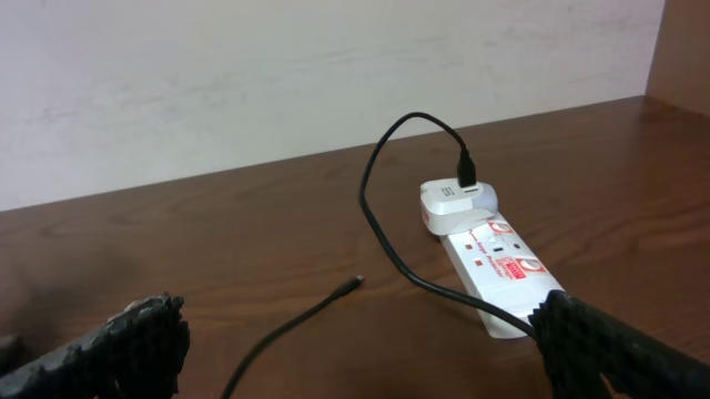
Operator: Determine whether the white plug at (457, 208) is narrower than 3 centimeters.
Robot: no
